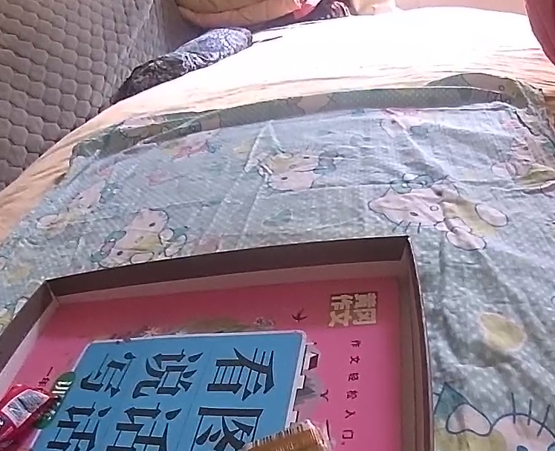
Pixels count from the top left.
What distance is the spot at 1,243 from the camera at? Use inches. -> That's 21.3 inches.
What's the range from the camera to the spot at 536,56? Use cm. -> Approximately 79.3 centimeters.
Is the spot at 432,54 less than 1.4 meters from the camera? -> yes
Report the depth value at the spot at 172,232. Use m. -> 0.435 meters, roughly.
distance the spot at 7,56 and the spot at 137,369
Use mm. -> Close to 950 millimeters.
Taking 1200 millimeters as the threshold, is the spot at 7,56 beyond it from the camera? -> no
